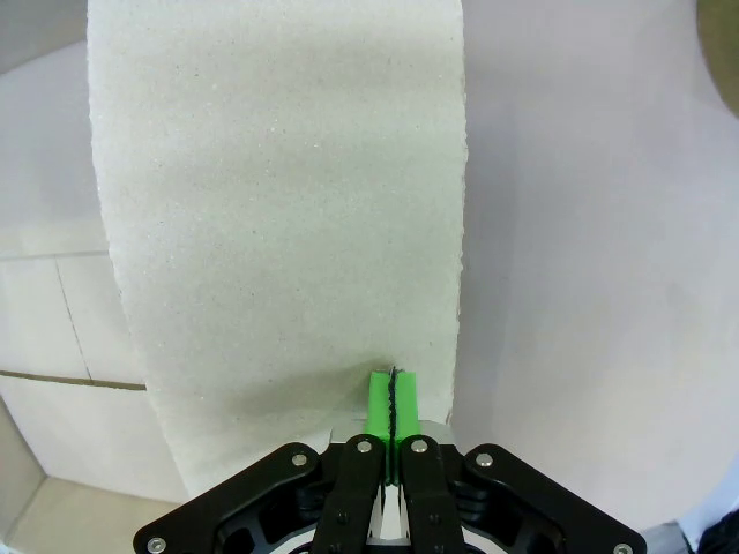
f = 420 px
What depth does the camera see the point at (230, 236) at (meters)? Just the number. 0.121
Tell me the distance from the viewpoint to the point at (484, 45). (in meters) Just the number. 0.175
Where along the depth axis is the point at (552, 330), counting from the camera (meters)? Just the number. 0.232
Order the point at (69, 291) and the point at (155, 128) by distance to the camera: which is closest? point at (155, 128)
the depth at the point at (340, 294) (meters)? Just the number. 0.133
